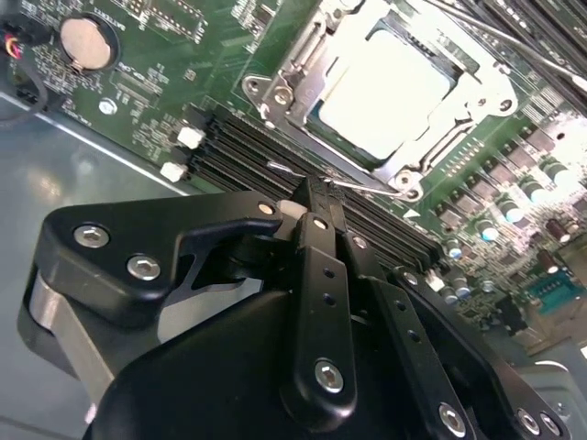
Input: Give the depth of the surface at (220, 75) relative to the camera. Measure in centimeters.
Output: 16 centimeters or so.
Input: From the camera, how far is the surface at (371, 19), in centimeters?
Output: Roughly 13 centimeters.
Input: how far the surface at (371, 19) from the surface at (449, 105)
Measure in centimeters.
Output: Best guess: 5 centimeters.
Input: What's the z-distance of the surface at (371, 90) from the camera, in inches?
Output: Somewhere near 6 inches.
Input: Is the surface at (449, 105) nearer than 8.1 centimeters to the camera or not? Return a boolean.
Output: false
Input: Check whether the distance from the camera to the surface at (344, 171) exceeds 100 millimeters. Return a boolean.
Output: true
